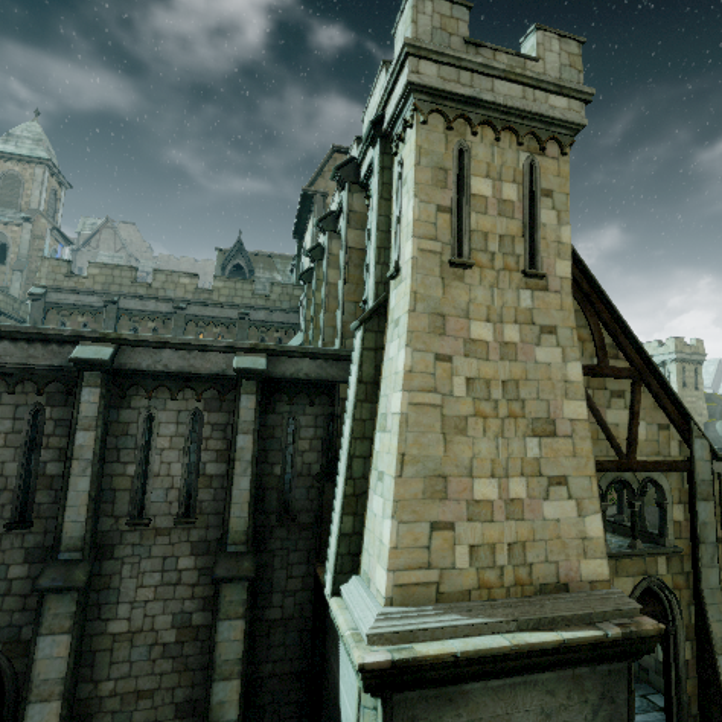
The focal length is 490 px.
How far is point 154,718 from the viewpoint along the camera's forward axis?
10.9 m

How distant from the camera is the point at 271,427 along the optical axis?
12.3m

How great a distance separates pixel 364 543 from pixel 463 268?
558cm

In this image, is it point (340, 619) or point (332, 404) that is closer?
point (340, 619)

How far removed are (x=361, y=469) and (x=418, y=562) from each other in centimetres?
235

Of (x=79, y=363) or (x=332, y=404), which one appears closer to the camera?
(x=79, y=363)

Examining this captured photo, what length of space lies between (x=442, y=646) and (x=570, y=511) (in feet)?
11.1

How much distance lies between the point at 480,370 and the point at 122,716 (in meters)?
10.3

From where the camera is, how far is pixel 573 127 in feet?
32.5

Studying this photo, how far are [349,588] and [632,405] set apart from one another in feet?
27.8

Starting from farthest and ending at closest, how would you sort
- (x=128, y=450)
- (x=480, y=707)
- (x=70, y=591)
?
(x=128, y=450)
(x=70, y=591)
(x=480, y=707)

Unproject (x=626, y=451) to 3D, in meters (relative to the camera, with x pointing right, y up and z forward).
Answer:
(6.86, -2.33, 11.97)

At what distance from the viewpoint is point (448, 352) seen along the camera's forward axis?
882cm

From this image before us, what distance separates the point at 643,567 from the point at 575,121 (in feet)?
35.4

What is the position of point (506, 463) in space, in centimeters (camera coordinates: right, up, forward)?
(266, -186, 864)

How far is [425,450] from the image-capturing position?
838 cm

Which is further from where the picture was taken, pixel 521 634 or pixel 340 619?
pixel 340 619

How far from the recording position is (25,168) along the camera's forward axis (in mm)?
47763

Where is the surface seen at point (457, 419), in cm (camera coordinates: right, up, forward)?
(175, -104, 860)

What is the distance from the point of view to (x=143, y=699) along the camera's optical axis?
10.9m

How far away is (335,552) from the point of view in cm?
951

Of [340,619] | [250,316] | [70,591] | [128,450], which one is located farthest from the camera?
[250,316]

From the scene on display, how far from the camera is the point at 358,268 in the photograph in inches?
516
